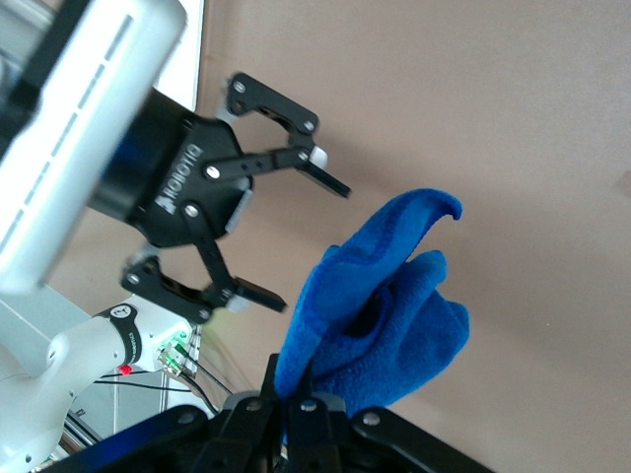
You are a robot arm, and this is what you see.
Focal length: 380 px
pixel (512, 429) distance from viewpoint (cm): 55.9
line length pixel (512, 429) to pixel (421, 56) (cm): 54.3
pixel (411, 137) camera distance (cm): 51.9
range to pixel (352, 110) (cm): 54.9
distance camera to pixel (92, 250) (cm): 99.1
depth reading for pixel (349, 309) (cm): 14.7
